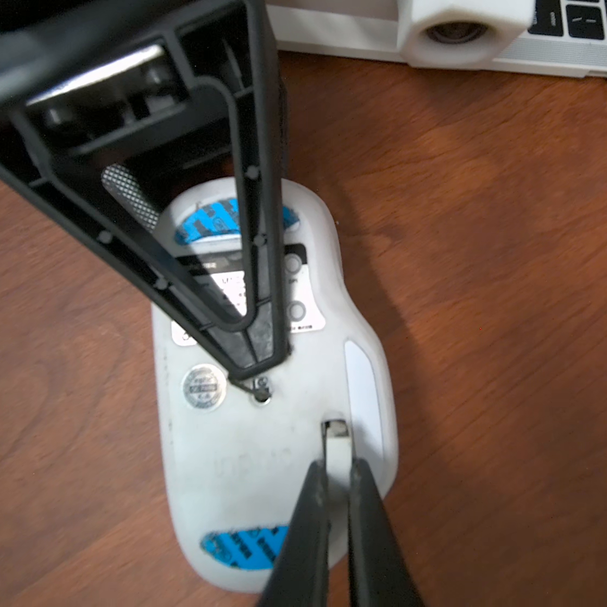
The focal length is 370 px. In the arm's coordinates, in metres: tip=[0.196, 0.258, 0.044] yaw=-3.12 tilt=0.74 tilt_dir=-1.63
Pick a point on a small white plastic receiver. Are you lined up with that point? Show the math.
Small white plastic receiver: at (335, 445)
Where the gripper would land if lowered straight down: (346, 484)
Gap right in the image ≈ -0.004 m
Gap up in the image ≈ 0.009 m
Image right, in the arm's axes = (cos(yaw), sin(yaw)) = (cos(-3.12), sin(-3.12)) = (-1.000, -0.022)
Image up, in the arm's axes = (-sin(yaw), cos(yaw)) = (0.022, -1.000)
Move = gap right · image right + gap up · image up = -0.004 · (-1.000, -0.022) + 0.009 · (0.022, -1.000) = (0.004, -0.009) m
New position = tip + move = (0.196, 0.258) + (0.004, -0.009) = (0.200, 0.249) m
Length of the move = √(0.004² + (-0.009)²) = 0.010 m
Lined up (within 0.02 m)? 0.010 < 0.02, so yes
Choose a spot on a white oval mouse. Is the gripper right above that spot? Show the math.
White oval mouse: at (245, 462)
Where the gripper would land if lowered straight down: (346, 484)
Gap right in the image ≈ -0.027 m
Gap up in the image ≈ 0.005 m
Image right, in the arm's axes = (cos(yaw), sin(yaw)) = (cos(-3.12), sin(-3.12)) = (-1.000, -0.022)
Image up, in the arm's axes = (-sin(yaw), cos(yaw)) = (0.022, -1.000)
Move = gap right · image right + gap up · image up = -0.027 · (-1.000, -0.022) + 0.005 · (0.022, -1.000) = (0.027, -0.004) m
New position = tip + move = (0.196, 0.258) + (0.027, -0.004) = (0.223, 0.254) m
Length of the move = √(0.027² + (-0.004)²) = 0.027 m
Lined up (within 0.02 m)? 0.027 ≥ 0.02, so no
